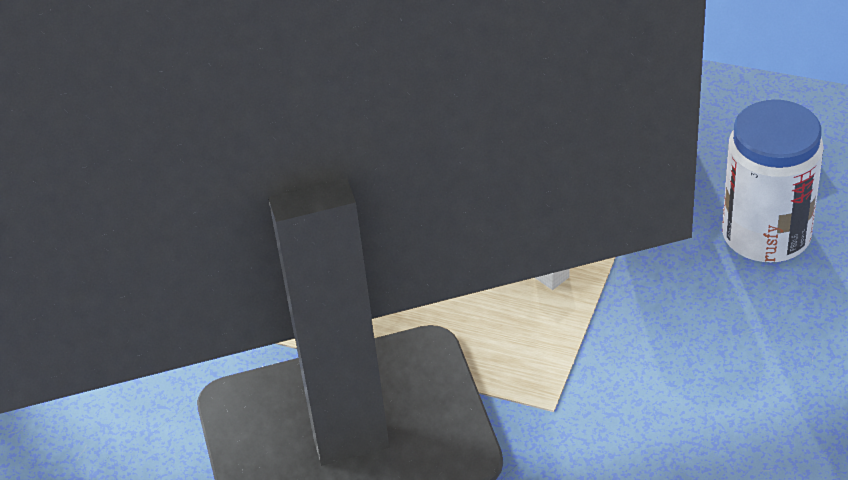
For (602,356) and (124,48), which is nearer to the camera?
(124,48)

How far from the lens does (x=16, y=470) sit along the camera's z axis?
4.497 ft

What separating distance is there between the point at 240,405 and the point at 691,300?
0.386 metres

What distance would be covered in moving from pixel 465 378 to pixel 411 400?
4.8 cm

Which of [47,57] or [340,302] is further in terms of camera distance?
[340,302]

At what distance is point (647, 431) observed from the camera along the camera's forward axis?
1.354 metres

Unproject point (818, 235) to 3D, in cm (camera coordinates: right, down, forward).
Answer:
(34.1, -0.4, 148.8)

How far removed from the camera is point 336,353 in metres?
1.252

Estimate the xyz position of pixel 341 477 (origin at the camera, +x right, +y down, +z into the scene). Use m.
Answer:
(-0.064, 0.183, 1.328)

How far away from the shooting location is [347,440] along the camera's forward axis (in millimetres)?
1325

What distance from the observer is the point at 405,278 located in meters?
1.256

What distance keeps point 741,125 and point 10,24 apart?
63.9 cm

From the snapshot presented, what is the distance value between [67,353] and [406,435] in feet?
0.934

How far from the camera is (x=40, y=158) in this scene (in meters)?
1.087

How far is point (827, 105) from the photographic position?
1.602m

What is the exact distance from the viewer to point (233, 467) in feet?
4.404

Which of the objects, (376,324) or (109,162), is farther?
(376,324)
